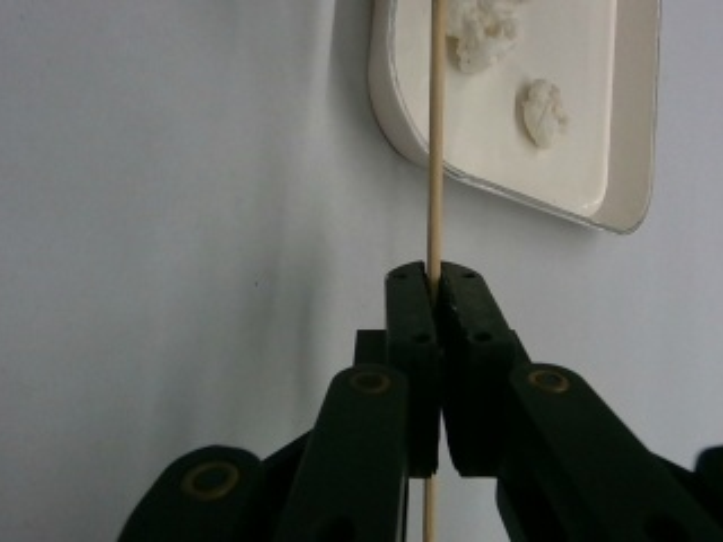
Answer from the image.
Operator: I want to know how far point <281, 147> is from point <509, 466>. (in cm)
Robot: About 8.9 centimeters.
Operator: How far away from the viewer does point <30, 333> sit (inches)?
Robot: About 3.6 inches.
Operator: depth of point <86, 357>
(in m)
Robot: About 0.097 meters.
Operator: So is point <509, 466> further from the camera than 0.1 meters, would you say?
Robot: Nope.
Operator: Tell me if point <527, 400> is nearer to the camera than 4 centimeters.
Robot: Nope.
